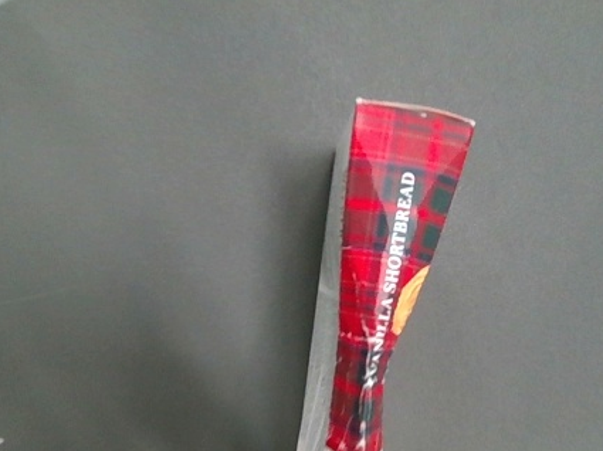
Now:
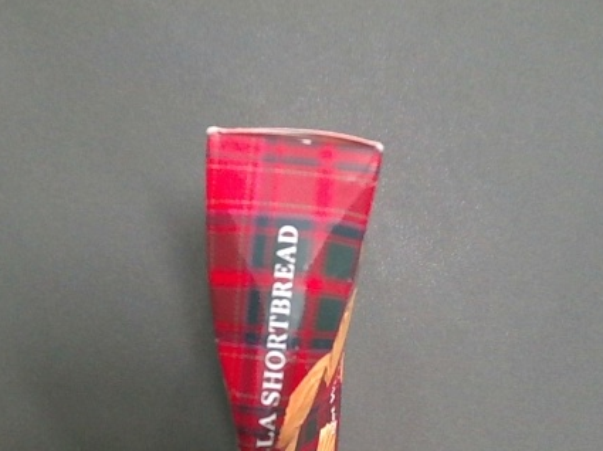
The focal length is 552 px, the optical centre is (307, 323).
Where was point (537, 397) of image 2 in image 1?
[557, 332]
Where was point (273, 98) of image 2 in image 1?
[357, 77]
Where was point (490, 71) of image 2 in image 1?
[535, 60]
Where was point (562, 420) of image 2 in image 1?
[576, 352]
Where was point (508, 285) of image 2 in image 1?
[539, 239]
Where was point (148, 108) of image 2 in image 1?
[255, 82]
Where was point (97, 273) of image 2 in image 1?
[209, 215]
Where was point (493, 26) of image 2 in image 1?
[540, 21]
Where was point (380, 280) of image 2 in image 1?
hidden
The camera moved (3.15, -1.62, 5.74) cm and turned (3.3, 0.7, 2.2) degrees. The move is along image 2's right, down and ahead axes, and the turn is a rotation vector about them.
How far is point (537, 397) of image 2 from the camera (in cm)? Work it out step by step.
Match in image 1: (557, 332)
Lens distortion: small
Corrected for the turn = (557, 332) rotated by (-3.3, -0.7, -2.2) degrees = (550, 354)
Disparity in y = 354 − 397 = -43 px
Pixels from centre = 354 − 323 = 31 px
Depth = (focal length × move down − pixels from centre × move ahead) ÷ disparity = (552 × (-1.62) − 31 × 5.74) ÷ (-43) = (-894.24 − 177.94) ÷ (-43) = -1072.18 ÷ (-43) = 24.9 cm
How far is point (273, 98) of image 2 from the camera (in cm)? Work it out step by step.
Match in image 1: (357, 77)
Lens distortion: small
Corrected for the turn = (357, 77) rotated by (-3.3, -0.7, -2.2) degrees = (340, 113)
Disparity in x = 340 − 273 = 67 px
Pixels from centre = 340 − 307 = 33 px
Depth = (focal length × move right − pixels from centre × move ahead) ÷ disparity = (552 × 3.15 − 33 × 5.74) ÷ 67 = (1738.8 − 189.42) ÷ 67 = 1549.38 ÷ 67 = 23.1 cm
